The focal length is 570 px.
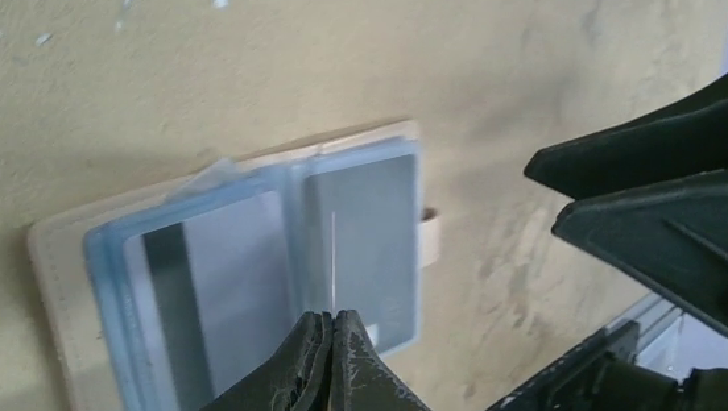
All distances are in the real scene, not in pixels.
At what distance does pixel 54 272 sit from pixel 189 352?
0.048m

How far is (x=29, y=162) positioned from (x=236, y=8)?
75mm

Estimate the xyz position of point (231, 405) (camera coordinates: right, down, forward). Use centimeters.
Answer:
(-1.9, 2.9, 8.2)

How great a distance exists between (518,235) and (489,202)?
4.6cm

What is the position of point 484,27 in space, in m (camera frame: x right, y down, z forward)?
(0.058, -0.086, 0.275)

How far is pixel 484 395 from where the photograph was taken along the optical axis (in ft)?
1.187

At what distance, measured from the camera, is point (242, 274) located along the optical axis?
186 mm

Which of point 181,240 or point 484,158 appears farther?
point 484,158

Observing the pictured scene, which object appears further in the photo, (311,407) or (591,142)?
(591,142)

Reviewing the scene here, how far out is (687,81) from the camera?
1.748 ft

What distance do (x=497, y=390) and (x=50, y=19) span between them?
1.093ft

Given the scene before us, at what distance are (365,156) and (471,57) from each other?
89 millimetres

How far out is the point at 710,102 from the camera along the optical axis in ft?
0.718

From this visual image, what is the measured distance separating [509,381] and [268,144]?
0.887ft

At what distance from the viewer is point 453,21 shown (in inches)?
10.07

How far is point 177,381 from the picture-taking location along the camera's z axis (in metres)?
0.177

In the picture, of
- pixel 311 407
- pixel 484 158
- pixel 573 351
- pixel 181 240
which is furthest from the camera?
pixel 573 351

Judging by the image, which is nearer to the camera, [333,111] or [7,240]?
[7,240]

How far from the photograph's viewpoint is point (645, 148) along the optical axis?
0.223m

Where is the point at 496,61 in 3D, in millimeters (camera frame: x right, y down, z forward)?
(67, -73, 289)

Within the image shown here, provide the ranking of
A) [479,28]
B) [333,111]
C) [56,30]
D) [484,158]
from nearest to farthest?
[56,30]
[333,111]
[479,28]
[484,158]

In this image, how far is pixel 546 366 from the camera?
42.8cm

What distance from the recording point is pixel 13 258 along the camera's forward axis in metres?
0.144
